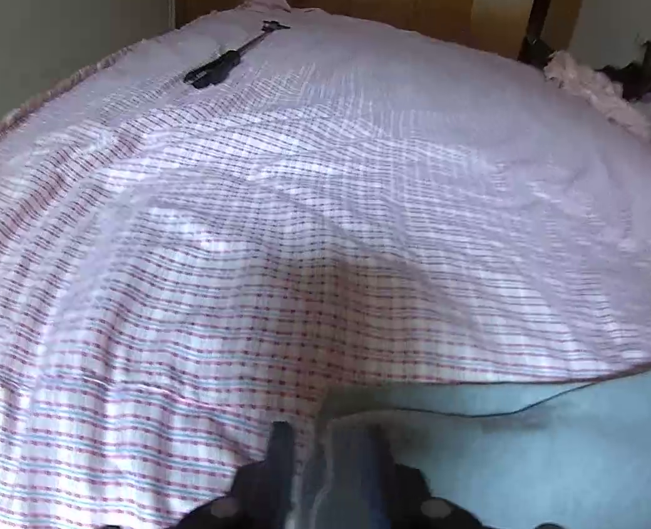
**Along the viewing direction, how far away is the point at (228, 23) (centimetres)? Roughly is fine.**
approx. 95 cm

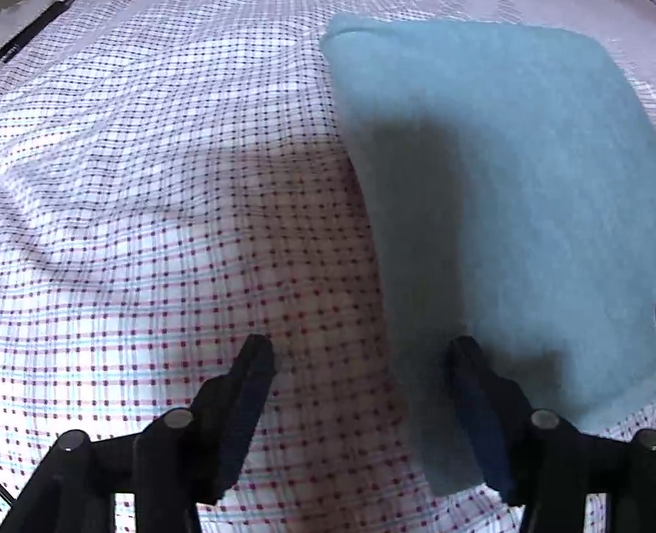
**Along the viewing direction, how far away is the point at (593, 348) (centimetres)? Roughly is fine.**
approx. 12 cm

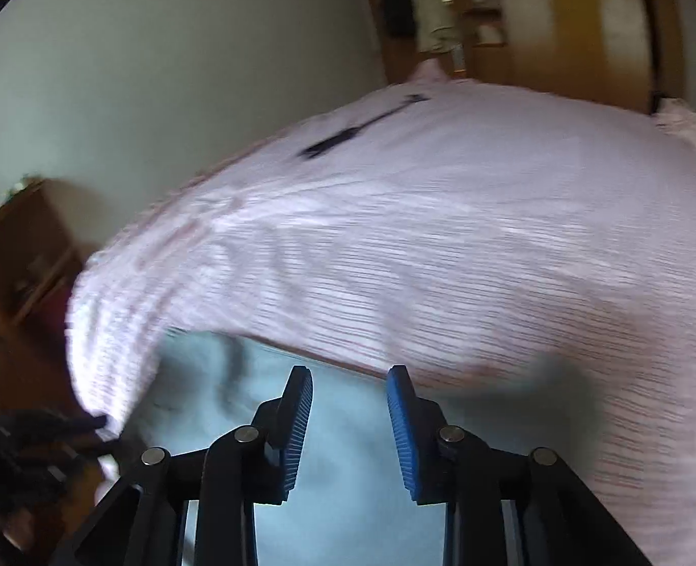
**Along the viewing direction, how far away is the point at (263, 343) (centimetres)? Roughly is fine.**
approx. 26 cm

